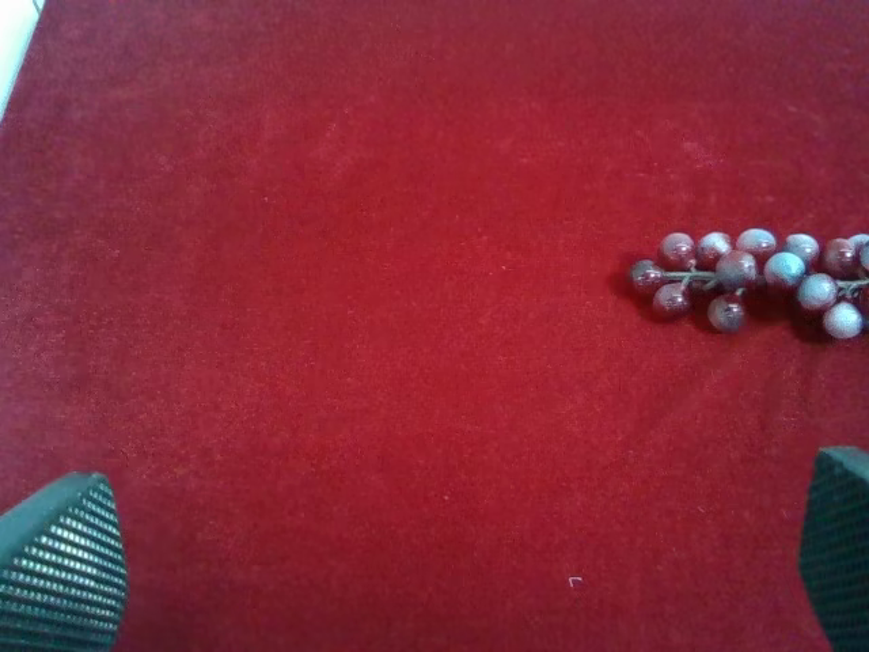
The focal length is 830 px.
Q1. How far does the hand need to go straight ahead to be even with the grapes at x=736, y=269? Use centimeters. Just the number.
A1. 28.1

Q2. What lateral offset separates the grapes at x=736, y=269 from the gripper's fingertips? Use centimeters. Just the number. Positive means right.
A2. 14.4

